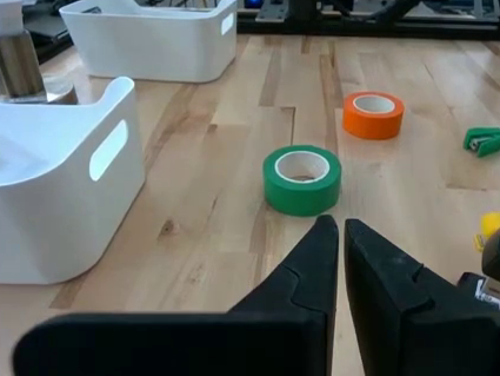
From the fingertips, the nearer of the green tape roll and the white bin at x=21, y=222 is the white bin.
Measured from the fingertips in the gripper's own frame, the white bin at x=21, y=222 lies 0.157 m to the left, 0.037 m down and 0.076 m forward.
